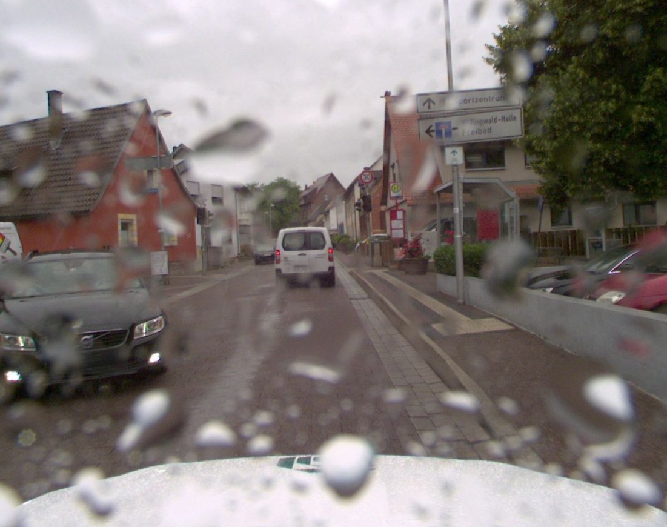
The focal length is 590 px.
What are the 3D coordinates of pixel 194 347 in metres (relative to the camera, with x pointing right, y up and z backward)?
(-1.94, -1.14, -8.16)

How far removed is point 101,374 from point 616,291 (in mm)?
6381

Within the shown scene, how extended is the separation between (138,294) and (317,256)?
35.6 ft

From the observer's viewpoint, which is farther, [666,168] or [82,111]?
[82,111]

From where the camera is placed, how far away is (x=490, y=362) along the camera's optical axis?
5.93 m

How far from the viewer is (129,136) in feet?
82.2

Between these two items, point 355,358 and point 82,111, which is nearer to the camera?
point 355,358

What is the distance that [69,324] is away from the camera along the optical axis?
5901mm

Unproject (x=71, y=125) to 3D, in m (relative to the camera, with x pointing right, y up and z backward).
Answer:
(-12.37, 6.44, -27.01)

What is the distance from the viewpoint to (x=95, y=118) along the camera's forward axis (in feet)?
87.6

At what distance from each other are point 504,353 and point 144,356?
3752 millimetres

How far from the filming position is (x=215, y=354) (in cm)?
752

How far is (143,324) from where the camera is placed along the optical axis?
6.31 meters

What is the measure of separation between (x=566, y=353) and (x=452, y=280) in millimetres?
5342

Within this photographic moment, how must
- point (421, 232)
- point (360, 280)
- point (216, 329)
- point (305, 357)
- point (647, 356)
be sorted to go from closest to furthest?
1. point (647, 356)
2. point (305, 357)
3. point (216, 329)
4. point (360, 280)
5. point (421, 232)

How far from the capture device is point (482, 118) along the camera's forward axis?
983 centimetres

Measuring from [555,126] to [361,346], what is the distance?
8679 mm

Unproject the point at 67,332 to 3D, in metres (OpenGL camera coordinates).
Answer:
(-2.66, -0.68, -5.82)

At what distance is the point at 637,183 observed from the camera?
1353 cm

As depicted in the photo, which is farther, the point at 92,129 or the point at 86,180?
the point at 92,129

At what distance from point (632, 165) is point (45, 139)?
24.6 meters

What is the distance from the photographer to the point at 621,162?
13.5m

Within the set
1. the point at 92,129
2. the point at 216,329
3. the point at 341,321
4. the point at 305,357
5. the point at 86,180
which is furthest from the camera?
the point at 92,129
